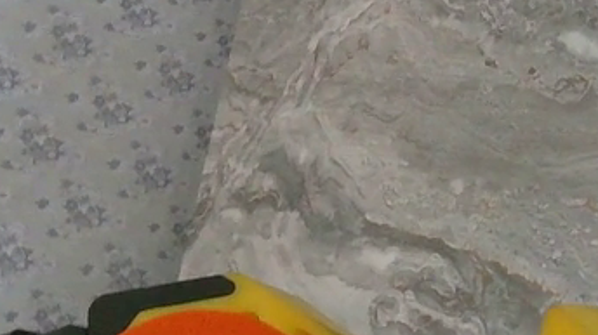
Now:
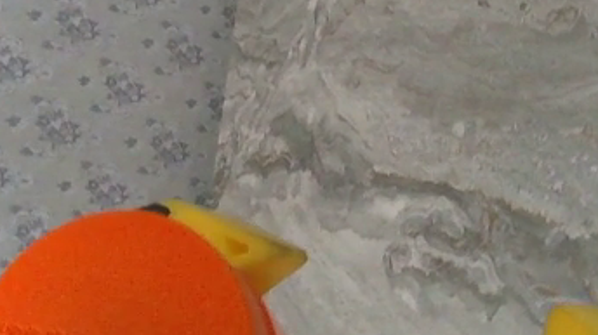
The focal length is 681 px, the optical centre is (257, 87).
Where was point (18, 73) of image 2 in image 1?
[6, 84]
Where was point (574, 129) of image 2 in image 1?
[577, 200]
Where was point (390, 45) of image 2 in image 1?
[391, 95]
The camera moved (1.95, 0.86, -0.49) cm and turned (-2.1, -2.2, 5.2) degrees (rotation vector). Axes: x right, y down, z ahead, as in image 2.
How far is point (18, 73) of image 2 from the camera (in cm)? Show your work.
Match in image 1: (6, 84)
Lens distortion: small
With the camera's turn undone = (6, 84) rotated by (2.1, 2.2, -5.2) degrees = (35, 81)
Parallax in x = 35 - 18 = 17 px
Pixels from centre = 35 - 257 = -222 px
Depth = (focal length · move right - pixels from centre · move ahead) / parallax = (681 · 1.95 - (-222) · (-0.49)) / 17 = (1327.95 - 108.78) / 17 = 1219.17 / 17 = 71.7 cm
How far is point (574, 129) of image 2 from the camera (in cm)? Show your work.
Match in image 1: (577, 200)
Lens distortion: small
With the camera's turn undone = (577, 200) rotated by (2.1, 2.2, -5.2) degrees = (616, 145)
Parallax in x = 616 - 574 = 42 px
Pixels from centre = 616 - 257 = 359 px
Depth = (focal length · move right - pixels from centre · move ahead) / parallax = (681 · 1.95 - 359 · (-0.49)) / 42 = (1327.95 - (-175.91)) / 42 = 1503.86 / 42 = 35.8 cm
